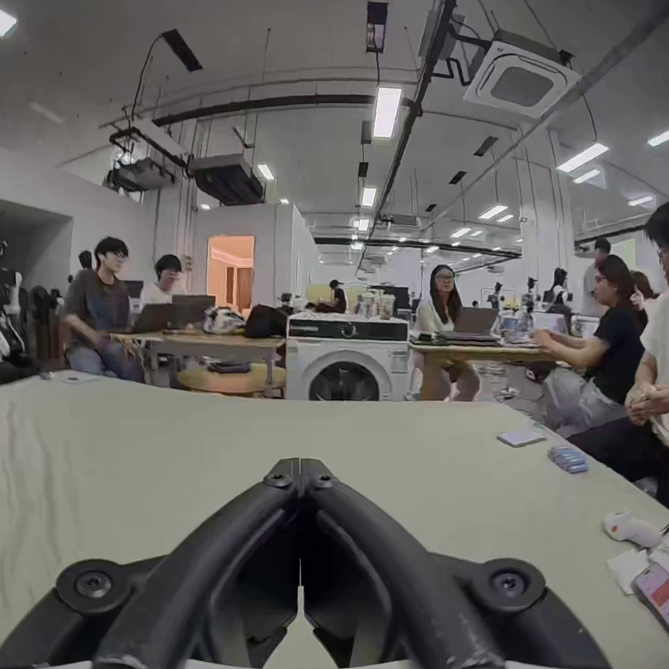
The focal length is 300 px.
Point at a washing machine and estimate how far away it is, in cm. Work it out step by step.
Location: (342, 357)
Edges: (287, 355), (409, 359)
Apparent size = √((409 - 287)² + (359 - 355)²) = 122 px
Actual size ≈ 58.7 cm
Depth = focal length · actual size / apparent size = 300 · 58.7 / 122 = 144.3 cm
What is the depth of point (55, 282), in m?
3.947
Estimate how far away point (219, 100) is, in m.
4.689
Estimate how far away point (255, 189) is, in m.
5.778
